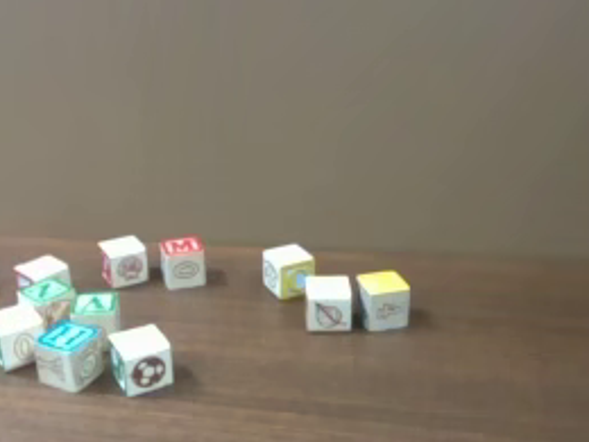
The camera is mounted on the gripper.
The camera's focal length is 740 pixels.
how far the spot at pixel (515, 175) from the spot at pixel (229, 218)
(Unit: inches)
9.4 in.

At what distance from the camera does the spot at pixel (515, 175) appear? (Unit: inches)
23.8 in.

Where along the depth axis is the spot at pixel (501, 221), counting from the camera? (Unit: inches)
24.4 in.

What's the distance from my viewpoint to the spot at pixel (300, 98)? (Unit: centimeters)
59.8 cm.

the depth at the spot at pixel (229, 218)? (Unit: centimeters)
64.3 cm.

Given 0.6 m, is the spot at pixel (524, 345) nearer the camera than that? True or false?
True.

